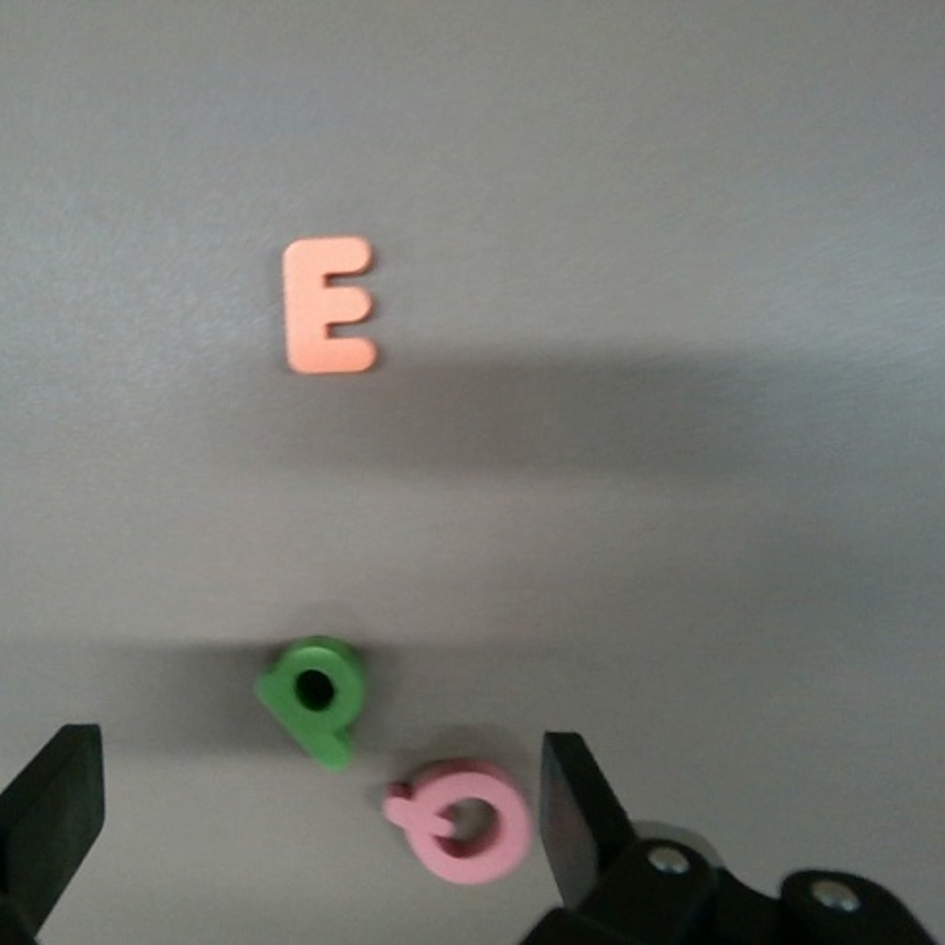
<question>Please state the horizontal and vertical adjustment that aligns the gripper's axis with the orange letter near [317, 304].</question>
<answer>Left: 2 millimeters, up: 103 millimeters.</answer>
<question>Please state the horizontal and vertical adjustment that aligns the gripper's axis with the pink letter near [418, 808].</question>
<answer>Right: 23 millimeters, down: 28 millimeters.</answer>
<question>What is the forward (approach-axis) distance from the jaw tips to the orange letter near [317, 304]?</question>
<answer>28 millimeters.</answer>
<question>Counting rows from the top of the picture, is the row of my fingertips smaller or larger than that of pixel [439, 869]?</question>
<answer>Smaller.</answer>
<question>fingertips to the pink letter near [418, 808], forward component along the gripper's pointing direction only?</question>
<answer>35 millimeters.</answer>
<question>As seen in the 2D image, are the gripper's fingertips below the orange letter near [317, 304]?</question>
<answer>Yes.</answer>
